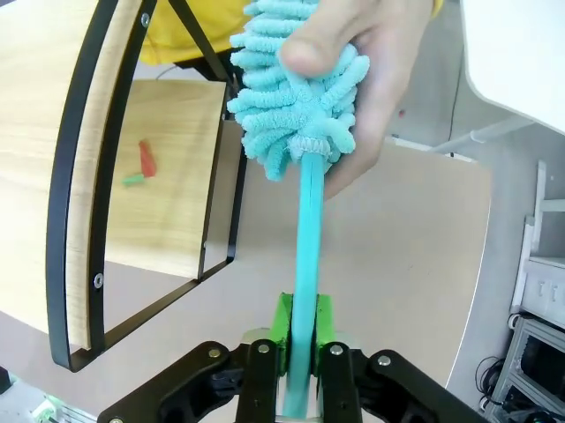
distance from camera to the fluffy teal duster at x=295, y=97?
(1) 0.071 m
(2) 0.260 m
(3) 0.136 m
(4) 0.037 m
(3) 0.136 m
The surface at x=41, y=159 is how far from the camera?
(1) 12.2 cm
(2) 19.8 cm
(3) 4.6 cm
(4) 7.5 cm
(1) 12.2 cm
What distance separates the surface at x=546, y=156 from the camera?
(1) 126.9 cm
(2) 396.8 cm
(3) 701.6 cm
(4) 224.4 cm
(1) 126.9 cm
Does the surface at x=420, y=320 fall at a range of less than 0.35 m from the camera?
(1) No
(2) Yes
(1) No
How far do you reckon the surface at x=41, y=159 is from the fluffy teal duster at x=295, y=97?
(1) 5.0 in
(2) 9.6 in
(1) 5.0 in
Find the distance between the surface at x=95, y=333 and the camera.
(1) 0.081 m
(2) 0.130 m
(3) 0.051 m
(2) 0.130 m
